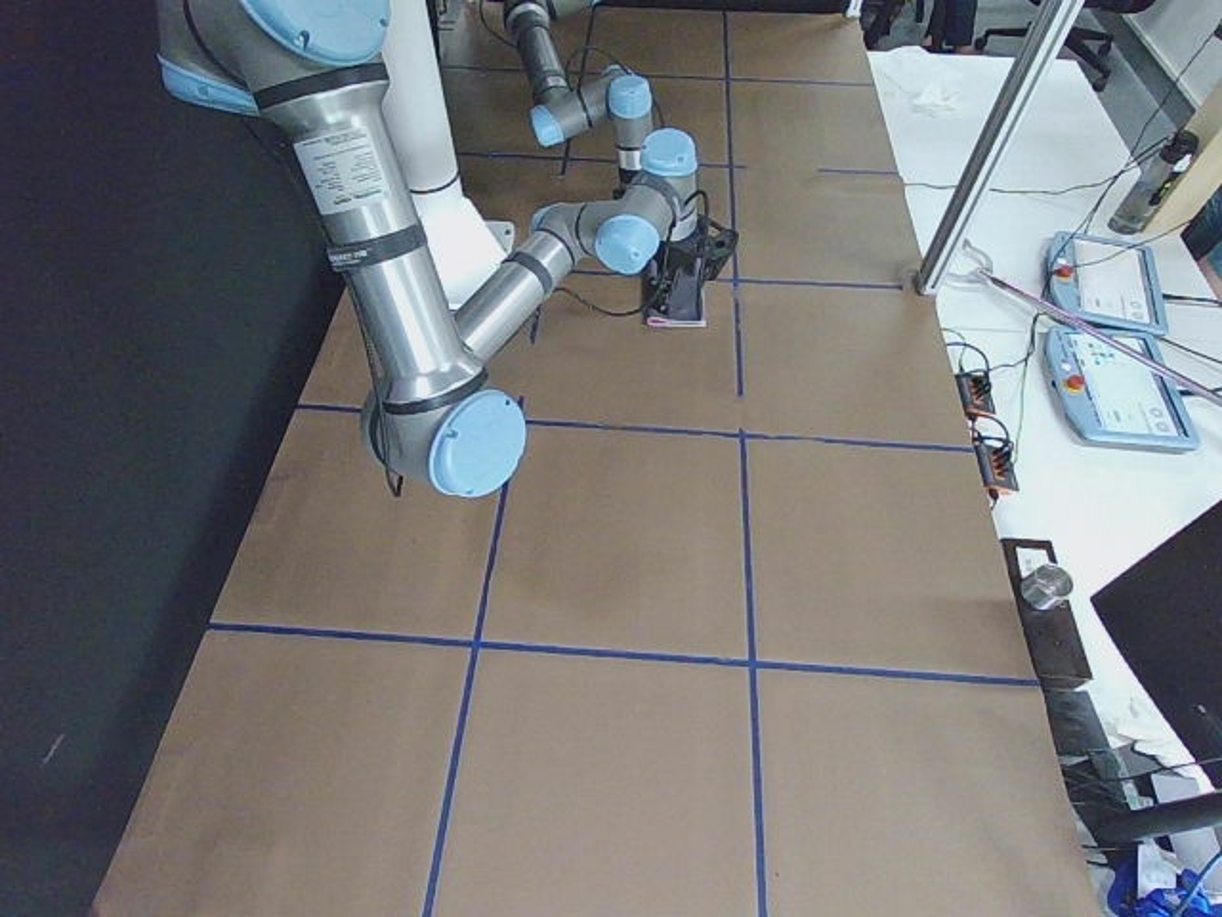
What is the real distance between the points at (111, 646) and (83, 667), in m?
0.058
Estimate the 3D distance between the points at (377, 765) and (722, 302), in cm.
102.1
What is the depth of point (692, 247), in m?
1.070
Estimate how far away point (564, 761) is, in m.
0.932
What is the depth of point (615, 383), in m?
1.304
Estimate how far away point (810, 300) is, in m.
1.424
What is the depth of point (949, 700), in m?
0.976
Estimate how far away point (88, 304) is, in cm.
85.5
